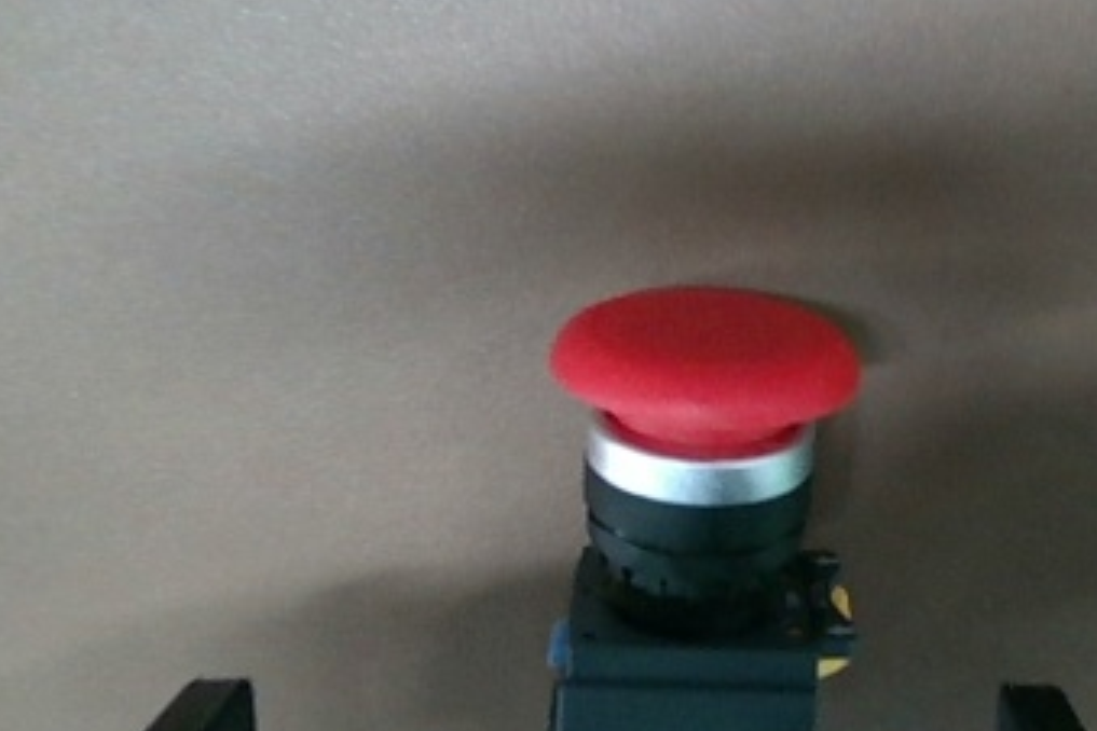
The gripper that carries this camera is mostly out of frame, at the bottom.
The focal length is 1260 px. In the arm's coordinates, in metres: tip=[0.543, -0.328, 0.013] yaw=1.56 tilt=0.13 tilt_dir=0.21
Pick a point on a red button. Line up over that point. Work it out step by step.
Red button: pixel (694, 583)
Going straight down, the gripper lands at: (630, 711)
Gap right in the picture ≈ 0.009 m
Gap up in the picture ≈ 0.021 m
Picture right, in the arm's axes = (cos(yaw), sin(yaw)) = (cos(1.56), sin(1.56)) = (0.011, 1.000)
Picture up, in the arm's axes = (-sin(yaw), cos(yaw)) = (-1.000, 0.011)
Move = gap right × picture right + gap up × picture up = 0.009 × (0.011, 1.000) + 0.021 × (-1.000, 0.011) = (-0.021, 0.009) m
Target = tip + move = (0.543, -0.328) + (-0.021, 0.009) = (0.522, -0.319) m
Length of the move = √((-0.021)² + 0.009²) = 0.023 m
Already lined up (within 0.02 m)? 0.023 ≥ 0.02, so no
